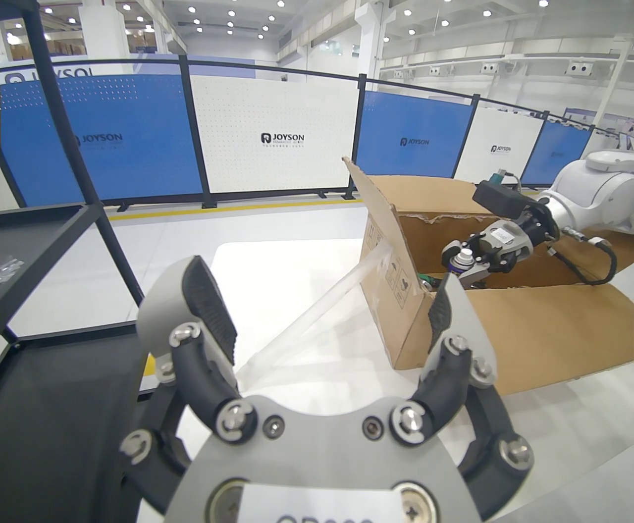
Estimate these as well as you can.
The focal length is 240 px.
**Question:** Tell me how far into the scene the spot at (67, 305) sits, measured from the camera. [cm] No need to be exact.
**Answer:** About 117cm

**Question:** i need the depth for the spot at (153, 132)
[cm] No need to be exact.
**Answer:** About 183cm

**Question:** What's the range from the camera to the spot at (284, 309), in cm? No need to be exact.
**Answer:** About 45cm

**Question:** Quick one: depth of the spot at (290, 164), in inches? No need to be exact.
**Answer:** About 93in

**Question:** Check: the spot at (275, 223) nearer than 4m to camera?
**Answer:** Yes

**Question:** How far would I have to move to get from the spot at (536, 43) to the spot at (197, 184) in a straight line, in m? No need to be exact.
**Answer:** About 6.72m

